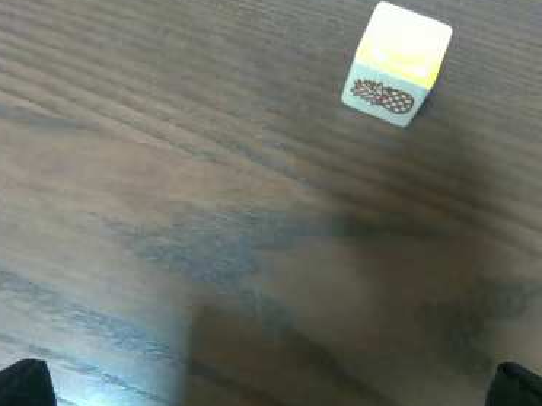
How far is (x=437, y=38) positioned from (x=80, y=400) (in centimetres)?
18.0

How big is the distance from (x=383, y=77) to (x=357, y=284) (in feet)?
0.25

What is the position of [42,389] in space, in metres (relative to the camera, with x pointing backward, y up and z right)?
(-0.091, -0.037, -0.045)

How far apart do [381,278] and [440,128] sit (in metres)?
0.07

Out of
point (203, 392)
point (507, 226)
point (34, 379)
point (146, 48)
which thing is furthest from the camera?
point (146, 48)

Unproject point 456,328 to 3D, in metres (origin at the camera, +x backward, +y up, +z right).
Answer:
(-0.172, -0.046, 0.068)

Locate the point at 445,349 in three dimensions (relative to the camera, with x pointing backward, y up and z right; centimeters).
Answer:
(-16.9, -5.3, 6.3)

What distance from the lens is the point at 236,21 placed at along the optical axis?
211 millimetres

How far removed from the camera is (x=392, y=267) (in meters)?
0.18

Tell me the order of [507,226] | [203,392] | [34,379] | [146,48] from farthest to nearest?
[146,48], [507,226], [203,392], [34,379]

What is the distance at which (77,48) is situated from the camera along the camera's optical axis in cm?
20.4

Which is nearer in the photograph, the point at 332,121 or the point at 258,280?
the point at 258,280

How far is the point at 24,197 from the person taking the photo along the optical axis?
18.1 cm

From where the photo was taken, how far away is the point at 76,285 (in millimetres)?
171

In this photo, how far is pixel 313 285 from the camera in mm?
174

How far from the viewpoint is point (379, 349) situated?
0.551 feet

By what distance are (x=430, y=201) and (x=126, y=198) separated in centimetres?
11.9

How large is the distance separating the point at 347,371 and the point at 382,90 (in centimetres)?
10.4

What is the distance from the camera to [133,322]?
16.8 centimetres

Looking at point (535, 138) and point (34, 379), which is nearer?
point (34, 379)

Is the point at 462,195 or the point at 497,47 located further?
the point at 497,47

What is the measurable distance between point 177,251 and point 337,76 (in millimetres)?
100

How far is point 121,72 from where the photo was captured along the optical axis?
20.1cm
